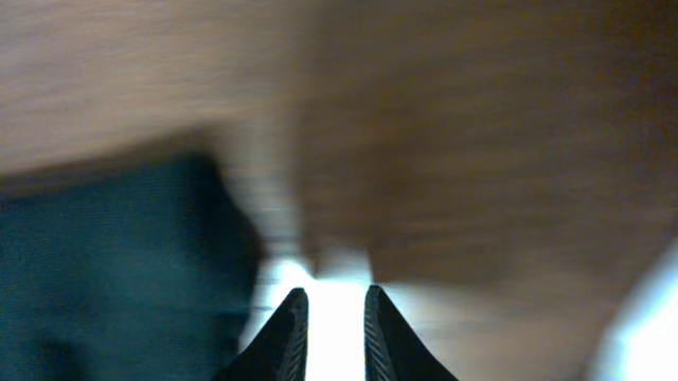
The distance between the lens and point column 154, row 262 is 11 centimetres.
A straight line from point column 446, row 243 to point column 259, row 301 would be 6 centimetres long.
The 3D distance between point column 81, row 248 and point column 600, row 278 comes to 16 centimetres.
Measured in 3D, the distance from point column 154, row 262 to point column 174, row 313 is 2 centimetres.
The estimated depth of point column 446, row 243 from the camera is 10 centimetres.
